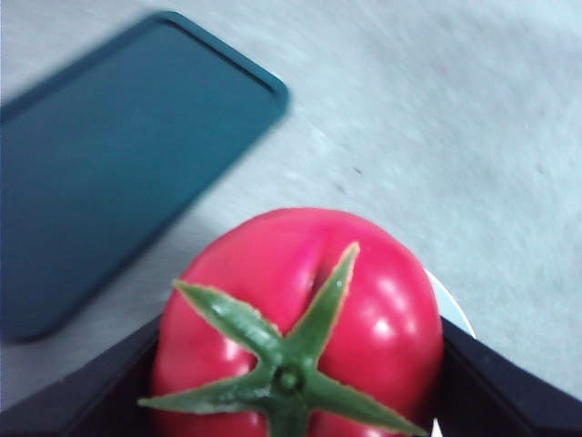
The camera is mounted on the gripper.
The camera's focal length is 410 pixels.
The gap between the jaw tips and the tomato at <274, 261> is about 3.1 cm.
